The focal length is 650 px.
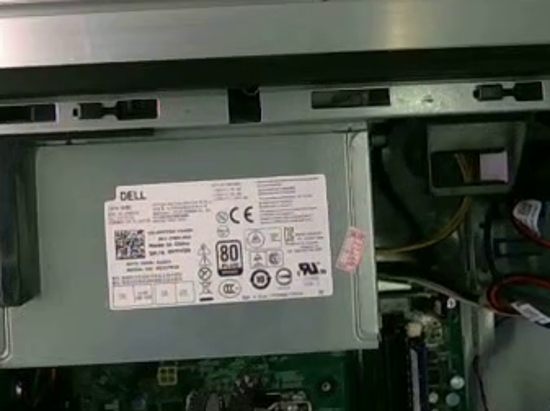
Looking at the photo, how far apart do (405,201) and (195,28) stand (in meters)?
0.160

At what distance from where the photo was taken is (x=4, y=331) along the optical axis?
0.694ft

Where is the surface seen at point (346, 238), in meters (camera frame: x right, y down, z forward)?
(0.024, 0.011, 0.231)

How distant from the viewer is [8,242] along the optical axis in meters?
0.202

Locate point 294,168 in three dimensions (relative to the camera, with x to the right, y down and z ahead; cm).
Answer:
(0.6, -1.3, 22.6)

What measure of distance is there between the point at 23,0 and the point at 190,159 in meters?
0.210

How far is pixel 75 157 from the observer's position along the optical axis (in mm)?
214

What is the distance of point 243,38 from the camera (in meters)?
0.381

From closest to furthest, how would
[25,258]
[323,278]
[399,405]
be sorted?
1. [25,258]
2. [323,278]
3. [399,405]

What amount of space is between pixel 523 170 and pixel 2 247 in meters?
0.259

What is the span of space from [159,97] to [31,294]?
80 millimetres

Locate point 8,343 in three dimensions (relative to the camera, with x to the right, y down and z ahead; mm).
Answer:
(-90, 47, 212)

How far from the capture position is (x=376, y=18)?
1.293ft

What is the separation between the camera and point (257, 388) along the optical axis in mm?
370

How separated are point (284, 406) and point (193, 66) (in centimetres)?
22.8

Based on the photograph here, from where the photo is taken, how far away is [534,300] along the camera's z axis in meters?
0.331

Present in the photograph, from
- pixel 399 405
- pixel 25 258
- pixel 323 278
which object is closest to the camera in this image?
pixel 25 258

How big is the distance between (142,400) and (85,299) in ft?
0.526

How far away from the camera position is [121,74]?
204mm

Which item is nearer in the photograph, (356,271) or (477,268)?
(356,271)

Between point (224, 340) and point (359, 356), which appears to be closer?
point (224, 340)

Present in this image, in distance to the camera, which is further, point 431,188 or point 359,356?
point 359,356

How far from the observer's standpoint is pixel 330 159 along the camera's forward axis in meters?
0.228
